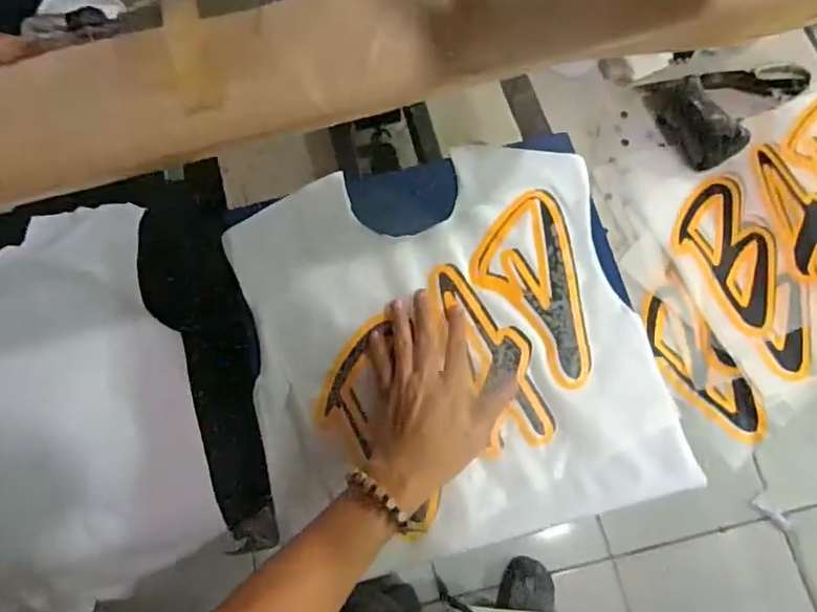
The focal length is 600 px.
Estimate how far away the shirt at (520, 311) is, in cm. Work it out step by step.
Endpoints: (259, 428), (644, 326)
Actual span ~ 38.9 cm
Apparent span = sqrt((644 - 259)**2 + (428 - 326)**2) = 398 px
Distance from the camera = focal length * actual span / apparent span = 600 * 38.9 / 398 = 58.6 cm
